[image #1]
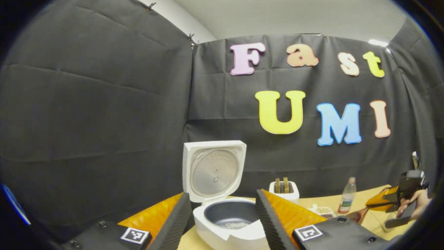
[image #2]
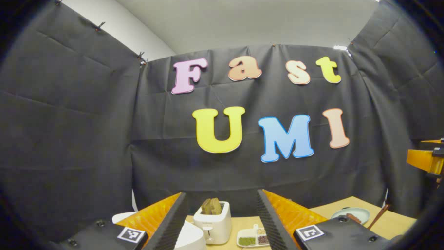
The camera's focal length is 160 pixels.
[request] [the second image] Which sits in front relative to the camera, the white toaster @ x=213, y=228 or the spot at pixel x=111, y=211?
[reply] The white toaster @ x=213, y=228
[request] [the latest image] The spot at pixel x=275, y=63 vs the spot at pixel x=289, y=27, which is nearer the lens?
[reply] The spot at pixel x=275, y=63
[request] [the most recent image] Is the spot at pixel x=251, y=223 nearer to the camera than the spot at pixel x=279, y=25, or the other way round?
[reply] The spot at pixel x=251, y=223
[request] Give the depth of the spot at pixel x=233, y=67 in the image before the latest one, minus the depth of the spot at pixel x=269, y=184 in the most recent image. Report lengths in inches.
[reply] 13 in
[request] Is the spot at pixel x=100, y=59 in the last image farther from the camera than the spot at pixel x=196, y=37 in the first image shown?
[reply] No
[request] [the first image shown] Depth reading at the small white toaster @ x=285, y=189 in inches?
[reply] 25 in
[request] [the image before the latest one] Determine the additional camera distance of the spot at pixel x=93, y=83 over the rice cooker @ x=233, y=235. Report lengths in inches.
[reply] 10 in
